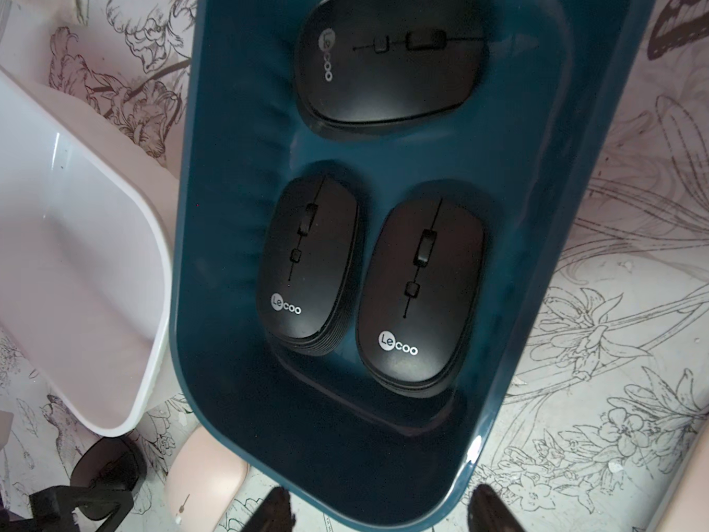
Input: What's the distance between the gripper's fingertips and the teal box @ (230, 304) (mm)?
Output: 155 mm.
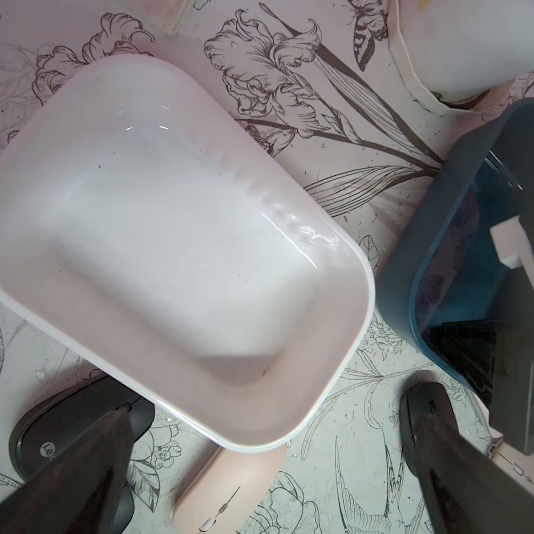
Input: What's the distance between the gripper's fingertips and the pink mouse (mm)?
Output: 200 mm.
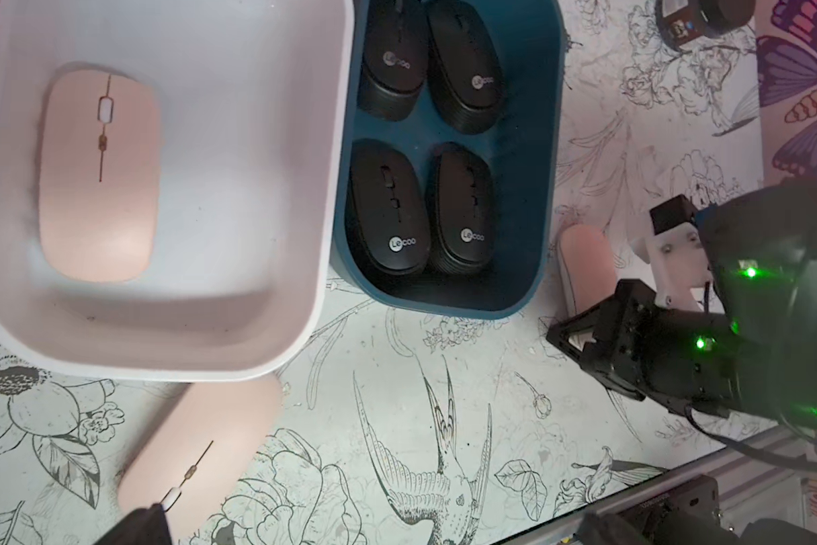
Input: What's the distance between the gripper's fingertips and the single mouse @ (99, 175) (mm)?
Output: 243 mm.
